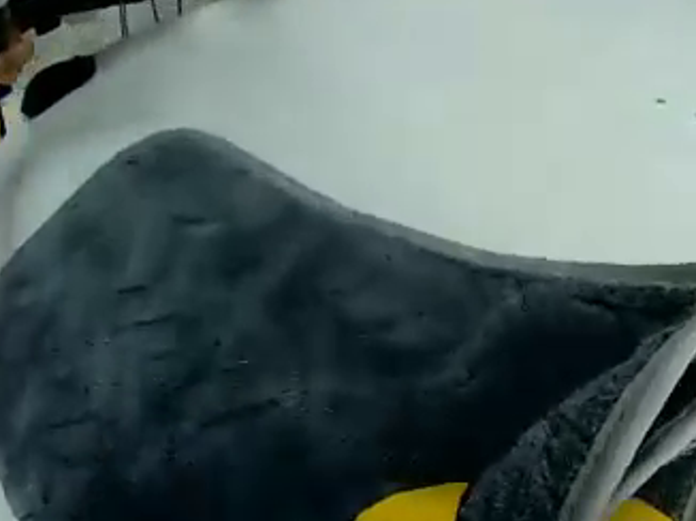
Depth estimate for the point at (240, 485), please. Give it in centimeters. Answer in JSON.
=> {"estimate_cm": 12.0}
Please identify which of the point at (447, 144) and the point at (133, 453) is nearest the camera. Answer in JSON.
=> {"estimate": "point at (133, 453)"}
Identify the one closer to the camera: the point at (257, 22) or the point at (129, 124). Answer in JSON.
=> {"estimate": "point at (129, 124)"}
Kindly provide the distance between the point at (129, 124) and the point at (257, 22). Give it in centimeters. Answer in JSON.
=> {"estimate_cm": 19.4}
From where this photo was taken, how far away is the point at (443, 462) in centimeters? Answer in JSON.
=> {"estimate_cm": 11.1}
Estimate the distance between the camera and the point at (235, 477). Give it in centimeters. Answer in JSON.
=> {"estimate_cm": 12.1}
